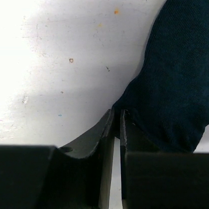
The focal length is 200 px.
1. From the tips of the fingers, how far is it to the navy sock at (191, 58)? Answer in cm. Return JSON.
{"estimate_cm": 7.0}
